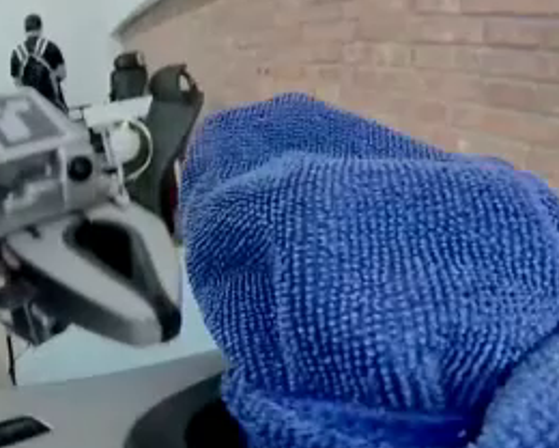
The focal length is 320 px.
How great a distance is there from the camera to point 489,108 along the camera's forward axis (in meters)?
0.521

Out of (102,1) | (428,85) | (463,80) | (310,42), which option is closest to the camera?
(463,80)

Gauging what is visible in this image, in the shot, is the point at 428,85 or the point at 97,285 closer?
the point at 97,285

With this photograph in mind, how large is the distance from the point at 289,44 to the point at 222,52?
1.885 ft

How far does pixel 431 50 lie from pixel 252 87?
2.810 feet

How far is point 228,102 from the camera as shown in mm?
1524

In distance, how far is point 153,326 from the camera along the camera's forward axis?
0.162 meters

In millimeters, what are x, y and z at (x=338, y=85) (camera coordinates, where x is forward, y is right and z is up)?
(865, 157, 398)

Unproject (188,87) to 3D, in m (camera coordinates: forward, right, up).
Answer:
(1.431, -0.440, 0.603)

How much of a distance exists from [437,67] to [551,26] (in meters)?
0.260

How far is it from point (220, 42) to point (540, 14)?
4.567 feet

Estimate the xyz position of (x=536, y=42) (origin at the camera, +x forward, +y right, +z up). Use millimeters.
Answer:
(389, 441, 317)

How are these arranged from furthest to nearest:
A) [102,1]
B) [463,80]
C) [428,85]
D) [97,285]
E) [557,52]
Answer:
[102,1] > [428,85] > [463,80] > [557,52] > [97,285]

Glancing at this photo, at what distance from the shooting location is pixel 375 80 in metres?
0.747

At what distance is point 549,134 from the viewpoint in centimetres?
43.6

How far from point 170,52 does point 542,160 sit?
237.4cm

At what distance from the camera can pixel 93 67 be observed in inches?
120.72

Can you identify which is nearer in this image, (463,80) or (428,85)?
(463,80)

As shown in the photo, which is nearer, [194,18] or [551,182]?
[551,182]

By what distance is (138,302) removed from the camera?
16.7 cm

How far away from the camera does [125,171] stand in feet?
4.894

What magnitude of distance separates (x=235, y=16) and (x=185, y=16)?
0.698 m

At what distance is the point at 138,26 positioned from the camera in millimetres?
2857
